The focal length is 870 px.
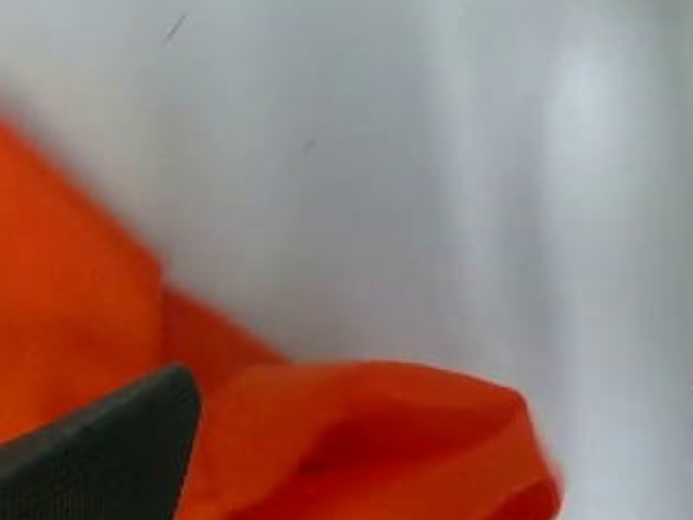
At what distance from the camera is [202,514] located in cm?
31.4

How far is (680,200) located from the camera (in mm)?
370

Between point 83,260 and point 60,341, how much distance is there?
0.103 ft

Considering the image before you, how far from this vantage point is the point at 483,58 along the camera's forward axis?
0.38 m

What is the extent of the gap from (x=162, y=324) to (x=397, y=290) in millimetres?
93

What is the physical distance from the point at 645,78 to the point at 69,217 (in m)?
0.25

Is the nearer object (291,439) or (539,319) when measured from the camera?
(291,439)

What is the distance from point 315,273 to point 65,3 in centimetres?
15.0

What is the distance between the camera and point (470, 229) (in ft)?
1.20

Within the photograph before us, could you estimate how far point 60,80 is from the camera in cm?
37.1

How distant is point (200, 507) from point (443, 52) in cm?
21.0

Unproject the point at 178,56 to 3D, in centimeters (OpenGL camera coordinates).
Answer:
(-6.8, 8.3, -37.3)

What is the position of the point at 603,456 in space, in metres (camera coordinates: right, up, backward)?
(0.108, -0.083, -0.352)

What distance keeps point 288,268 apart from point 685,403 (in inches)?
6.99

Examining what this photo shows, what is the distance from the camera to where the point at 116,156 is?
14.44 inches

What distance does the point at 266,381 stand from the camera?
1.054 ft

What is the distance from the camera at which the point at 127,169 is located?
366mm

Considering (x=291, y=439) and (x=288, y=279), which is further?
(x=288, y=279)

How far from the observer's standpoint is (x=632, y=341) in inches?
14.16

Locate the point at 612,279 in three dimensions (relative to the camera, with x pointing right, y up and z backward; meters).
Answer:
(0.114, -0.008, -0.364)

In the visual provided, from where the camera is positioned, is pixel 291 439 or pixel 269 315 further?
pixel 269 315
